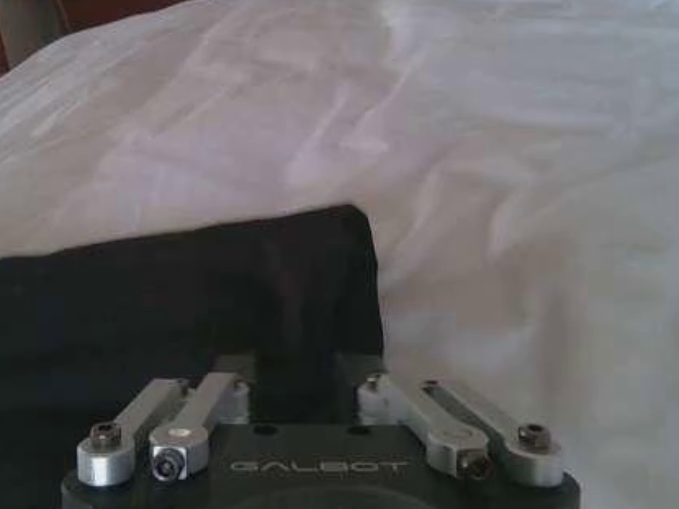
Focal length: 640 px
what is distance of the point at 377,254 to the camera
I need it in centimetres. 33 cm
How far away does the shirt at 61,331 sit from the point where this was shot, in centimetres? 29 cm
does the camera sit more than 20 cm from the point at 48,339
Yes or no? yes
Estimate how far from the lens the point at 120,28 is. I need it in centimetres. 137 cm
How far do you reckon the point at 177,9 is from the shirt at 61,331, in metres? 1.24 m
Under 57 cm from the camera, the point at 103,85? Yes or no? no
